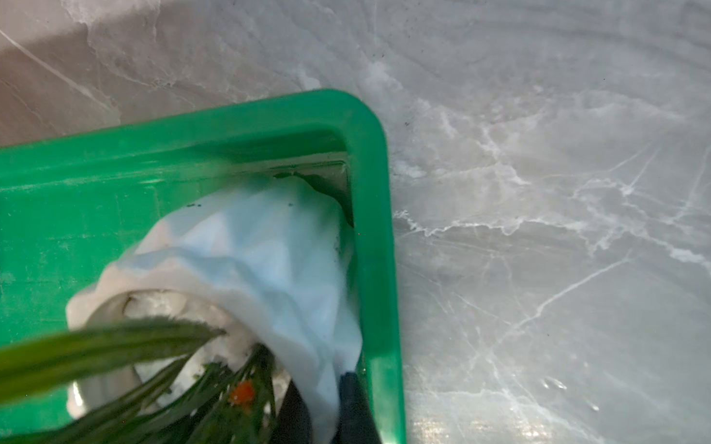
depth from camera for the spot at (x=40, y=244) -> 196 mm
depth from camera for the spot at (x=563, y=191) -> 149 mm
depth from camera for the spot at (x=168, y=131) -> 105 mm
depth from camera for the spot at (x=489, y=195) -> 154 mm
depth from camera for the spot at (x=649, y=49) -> 137 mm
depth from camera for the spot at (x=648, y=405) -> 160 mm
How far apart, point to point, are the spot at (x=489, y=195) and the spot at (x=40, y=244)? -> 271 mm
